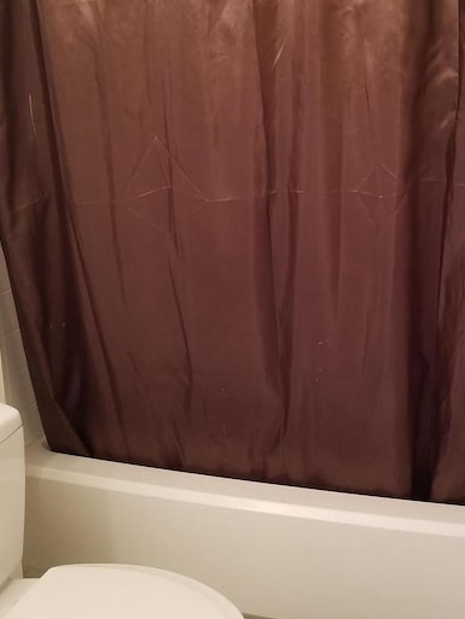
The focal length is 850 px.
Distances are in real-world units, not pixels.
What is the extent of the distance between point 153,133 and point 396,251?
0.60 m

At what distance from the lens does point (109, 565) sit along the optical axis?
5.49 ft

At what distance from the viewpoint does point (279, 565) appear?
1.95 m

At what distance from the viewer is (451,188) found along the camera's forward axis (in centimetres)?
175

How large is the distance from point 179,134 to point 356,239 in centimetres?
46

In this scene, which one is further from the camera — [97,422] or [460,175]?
[97,422]

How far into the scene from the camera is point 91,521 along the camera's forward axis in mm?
2079

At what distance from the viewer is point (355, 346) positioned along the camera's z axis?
6.25ft

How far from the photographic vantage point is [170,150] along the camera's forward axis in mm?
1910

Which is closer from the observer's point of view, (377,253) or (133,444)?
(377,253)

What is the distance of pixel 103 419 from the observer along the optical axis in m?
2.20

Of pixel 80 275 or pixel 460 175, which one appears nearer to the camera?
pixel 460 175

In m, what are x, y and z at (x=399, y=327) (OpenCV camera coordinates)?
(0.36, 0.04, 1.84)

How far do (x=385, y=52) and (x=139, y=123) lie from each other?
1.88 ft

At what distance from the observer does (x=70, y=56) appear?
6.27 feet

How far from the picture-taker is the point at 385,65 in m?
1.70

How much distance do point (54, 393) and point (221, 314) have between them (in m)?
0.51

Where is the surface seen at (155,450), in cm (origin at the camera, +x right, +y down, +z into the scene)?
(-19, 36, 217)

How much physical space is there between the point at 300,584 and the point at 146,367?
63cm

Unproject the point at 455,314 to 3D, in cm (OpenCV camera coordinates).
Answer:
(48, 1, 182)

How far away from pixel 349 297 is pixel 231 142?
0.43 m
